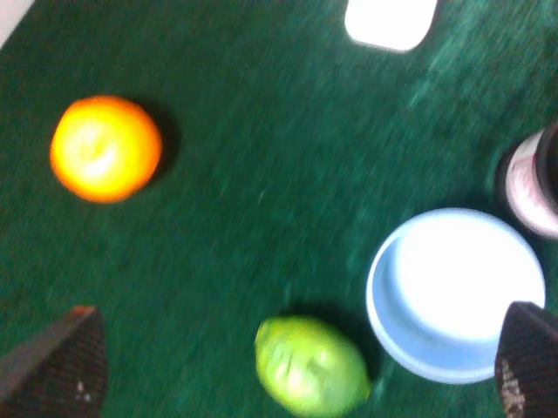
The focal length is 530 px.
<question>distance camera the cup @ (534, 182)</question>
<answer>about 326 millimetres</answer>
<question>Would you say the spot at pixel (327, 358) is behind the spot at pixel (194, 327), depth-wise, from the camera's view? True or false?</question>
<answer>false</answer>
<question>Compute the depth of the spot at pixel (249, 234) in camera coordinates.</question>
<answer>about 427 millimetres</answer>
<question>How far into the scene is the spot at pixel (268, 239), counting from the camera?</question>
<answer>about 425 millimetres</answer>
